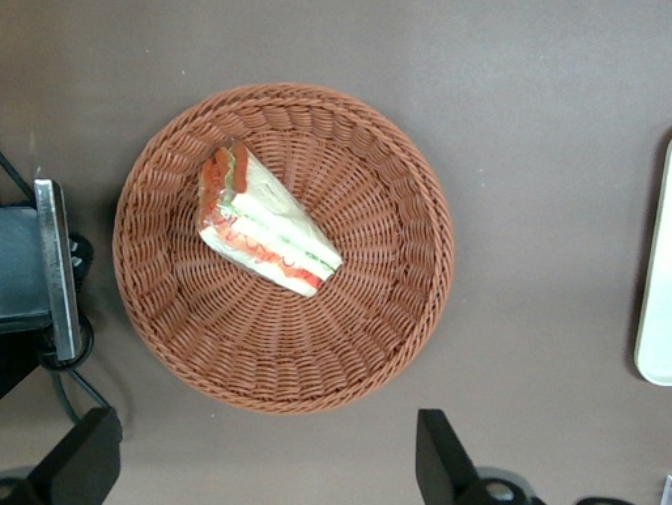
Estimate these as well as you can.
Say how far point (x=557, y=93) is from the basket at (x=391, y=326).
approx 25.8 cm
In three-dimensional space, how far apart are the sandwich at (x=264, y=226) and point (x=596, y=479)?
Straight line: 47.3 cm.
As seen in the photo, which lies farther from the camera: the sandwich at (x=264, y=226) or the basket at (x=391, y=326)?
Looks like the basket.
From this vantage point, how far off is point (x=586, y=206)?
Point (x=586, y=206) sits about 49.0 cm away.
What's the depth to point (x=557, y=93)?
Maybe 46.4 cm.
